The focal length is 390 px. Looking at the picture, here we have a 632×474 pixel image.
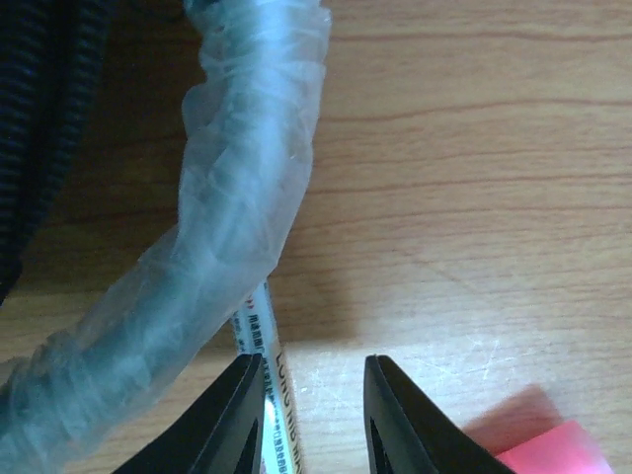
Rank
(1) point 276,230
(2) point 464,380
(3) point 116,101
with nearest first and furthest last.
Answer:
(1) point 276,230 → (3) point 116,101 → (2) point 464,380

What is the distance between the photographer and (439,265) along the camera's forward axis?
0.349ft

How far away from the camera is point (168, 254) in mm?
66

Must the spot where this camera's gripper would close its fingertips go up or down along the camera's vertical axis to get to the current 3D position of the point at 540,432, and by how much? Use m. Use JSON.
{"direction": "down", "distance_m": 0.026}

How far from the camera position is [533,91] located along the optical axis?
0.323 ft

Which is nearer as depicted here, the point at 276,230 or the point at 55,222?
the point at 276,230

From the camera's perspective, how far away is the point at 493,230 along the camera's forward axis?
0.345 ft

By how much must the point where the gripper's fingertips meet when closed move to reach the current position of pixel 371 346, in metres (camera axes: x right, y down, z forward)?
(0.016, -0.004, 0.015)

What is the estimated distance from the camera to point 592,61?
9.8 cm

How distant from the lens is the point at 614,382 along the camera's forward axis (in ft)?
0.38

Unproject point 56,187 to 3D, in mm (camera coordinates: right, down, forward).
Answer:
(-60, -12, 90)

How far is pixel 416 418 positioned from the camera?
61 mm

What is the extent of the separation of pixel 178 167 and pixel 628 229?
0.12m

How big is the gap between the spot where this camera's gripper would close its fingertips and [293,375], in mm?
17

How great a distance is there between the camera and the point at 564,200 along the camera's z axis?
0.10 meters

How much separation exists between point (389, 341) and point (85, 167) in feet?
0.30

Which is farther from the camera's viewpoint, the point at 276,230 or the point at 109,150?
the point at 109,150

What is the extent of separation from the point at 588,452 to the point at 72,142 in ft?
0.51

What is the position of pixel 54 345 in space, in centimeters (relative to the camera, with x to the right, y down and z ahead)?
(-4.7, 1.9, 6.9)

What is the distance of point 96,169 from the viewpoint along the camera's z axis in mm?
96

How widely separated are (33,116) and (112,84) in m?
0.02

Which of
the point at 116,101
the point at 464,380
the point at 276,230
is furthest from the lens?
the point at 464,380

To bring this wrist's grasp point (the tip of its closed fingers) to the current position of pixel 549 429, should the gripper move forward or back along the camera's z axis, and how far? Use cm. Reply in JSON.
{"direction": "forward", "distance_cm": 2.3}

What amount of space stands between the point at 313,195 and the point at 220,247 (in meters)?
0.04

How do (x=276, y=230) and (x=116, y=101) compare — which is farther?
(x=116, y=101)

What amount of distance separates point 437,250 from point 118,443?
0.349 ft

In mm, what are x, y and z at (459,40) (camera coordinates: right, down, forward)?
(37, -49, 95)
